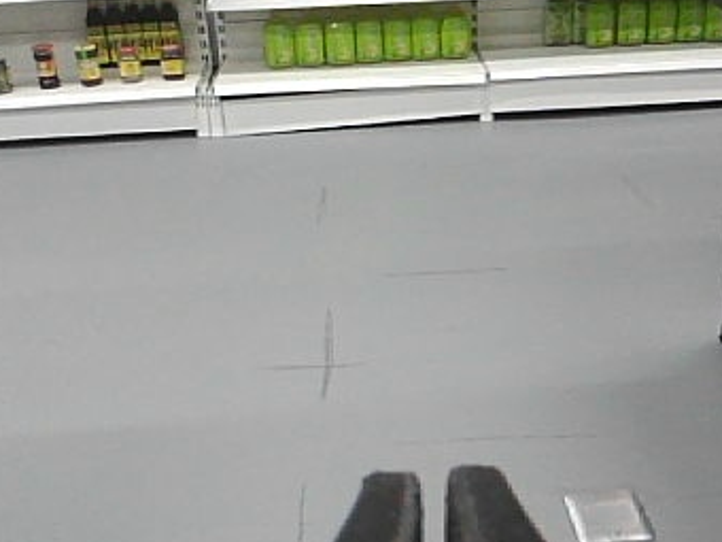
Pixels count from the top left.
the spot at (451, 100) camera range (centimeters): 350
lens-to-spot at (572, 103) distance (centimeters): 351
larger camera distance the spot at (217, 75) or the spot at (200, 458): spot at (217, 75)
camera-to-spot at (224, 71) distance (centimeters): 364
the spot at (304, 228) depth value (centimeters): 275
